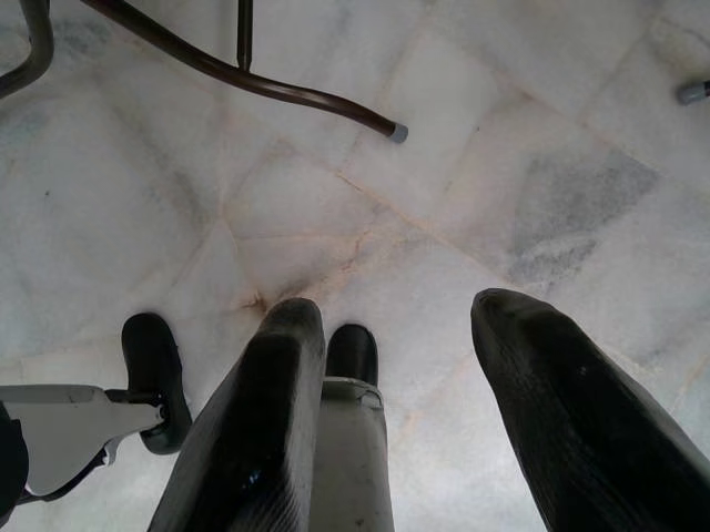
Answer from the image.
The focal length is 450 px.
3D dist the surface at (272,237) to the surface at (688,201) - 594 mm
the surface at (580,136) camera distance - 645 mm
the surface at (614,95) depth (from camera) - 650 mm
